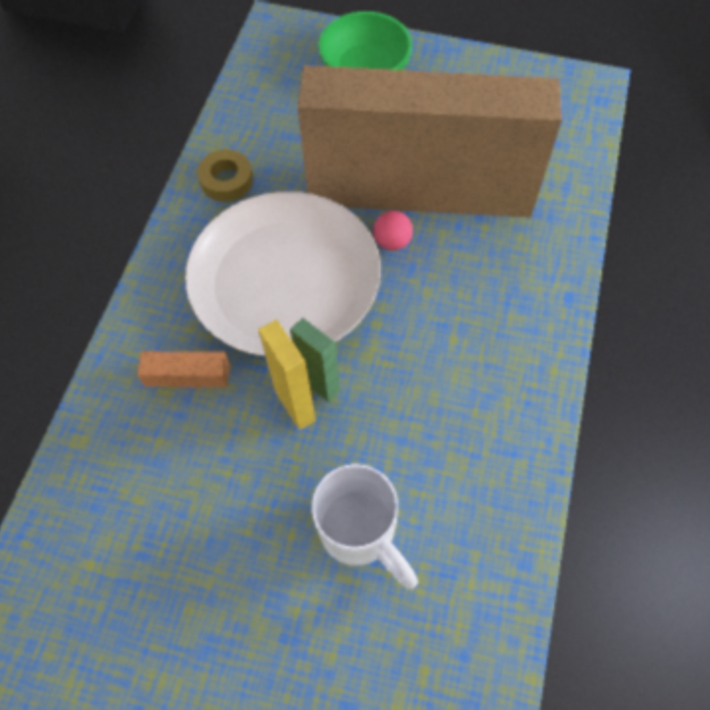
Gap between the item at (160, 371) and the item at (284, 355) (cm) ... 5.0 cm
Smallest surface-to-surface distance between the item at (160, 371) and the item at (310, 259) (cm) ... 1.0 cm
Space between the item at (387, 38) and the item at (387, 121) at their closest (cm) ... 11.0 cm
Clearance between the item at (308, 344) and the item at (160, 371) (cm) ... 7.3 cm
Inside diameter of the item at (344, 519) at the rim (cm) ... 6.8 cm
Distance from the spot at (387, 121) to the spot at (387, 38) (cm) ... 28.9 cm
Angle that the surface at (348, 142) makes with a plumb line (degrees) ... 0°
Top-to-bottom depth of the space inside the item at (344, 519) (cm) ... 7.7 cm
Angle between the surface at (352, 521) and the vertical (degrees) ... 90°
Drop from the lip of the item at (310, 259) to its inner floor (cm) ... 2.2 cm
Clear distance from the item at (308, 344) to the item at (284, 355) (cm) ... 0.9 cm
